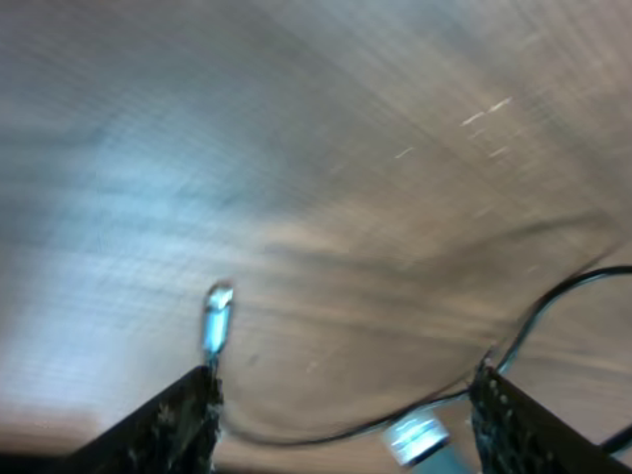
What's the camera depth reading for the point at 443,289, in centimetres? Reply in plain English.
The photo places the point at 443,289 at a depth of 20.7 cm.
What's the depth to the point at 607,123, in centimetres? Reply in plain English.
The distance from the camera to the point at 607,123 is 15.7 cm.
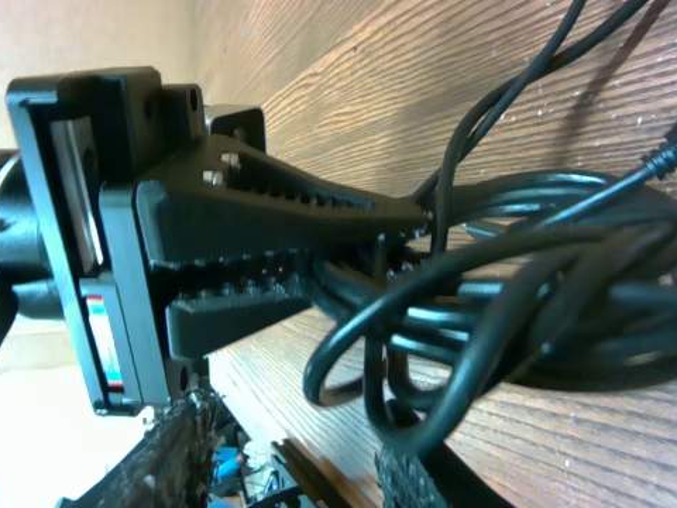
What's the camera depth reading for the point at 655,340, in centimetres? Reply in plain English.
The photo places the point at 655,340 at a depth of 10.0 cm.
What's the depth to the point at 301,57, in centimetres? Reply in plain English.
The distance from the camera to the point at 301,57 is 40.9 cm.
